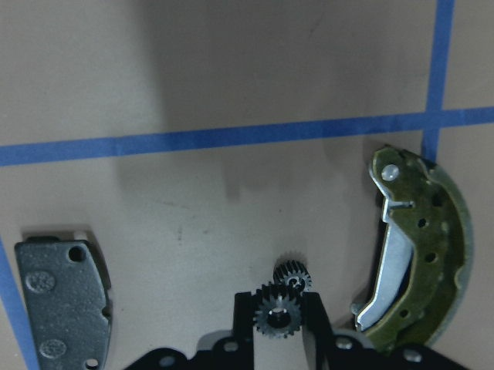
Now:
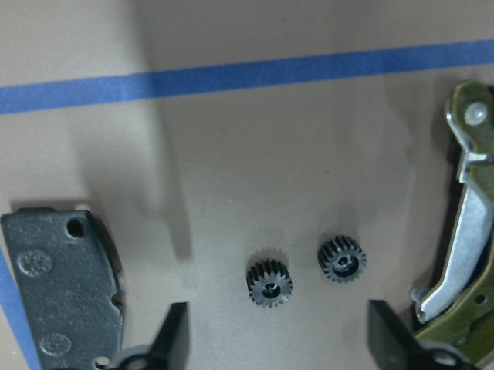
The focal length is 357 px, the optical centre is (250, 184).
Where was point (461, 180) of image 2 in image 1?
[384, 220]
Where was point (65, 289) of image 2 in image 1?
[65, 303]
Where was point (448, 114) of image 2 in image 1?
[371, 171]
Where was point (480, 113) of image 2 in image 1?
[393, 172]
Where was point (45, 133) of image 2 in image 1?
[54, 179]
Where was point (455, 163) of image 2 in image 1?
[380, 206]
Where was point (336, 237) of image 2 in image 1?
[288, 262]
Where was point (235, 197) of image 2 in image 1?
[205, 230]
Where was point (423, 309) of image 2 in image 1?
[359, 320]
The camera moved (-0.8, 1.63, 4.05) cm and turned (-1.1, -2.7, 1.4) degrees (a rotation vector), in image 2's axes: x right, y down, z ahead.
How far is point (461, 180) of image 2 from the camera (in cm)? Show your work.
Same point in image 1: (384, 220)
Lens distortion: small
Corrected for the turn = (384, 220) rotated by (1.1, 2.7, -1.4) degrees = (404, 210)
Shift in x = 404 − 461 = -57 px
Pixels from centre = 404 − 250 = 154 px
Depth = (focal length × move right − pixels from centre × move ahead) ÷ shift = (357 × (-0.8) − 154 × 4.05) ÷ (-57) = (-285.6 − 623.7) ÷ (-57) = -909.3 ÷ (-57) = 16.0 cm
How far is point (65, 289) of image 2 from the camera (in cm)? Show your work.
Same point in image 1: (65, 303)
Lens distortion: small
Corrected for the turn = (65, 303) rotated by (1.1, 2.7, -1.4) degrees = (90, 297)
Shift in x = 90 − 65 = 25 px
Pixels from centre = 90 − 250 = -160 px
Depth = (focal length × move right − pixels from centre × move ahead) ÷ shift = (357 × (-0.8) − (-160) × 4.05) ÷ 25 = (-285.6 − (-648)) ÷ 25 = 362.4 ÷ 25 = 14.5 cm
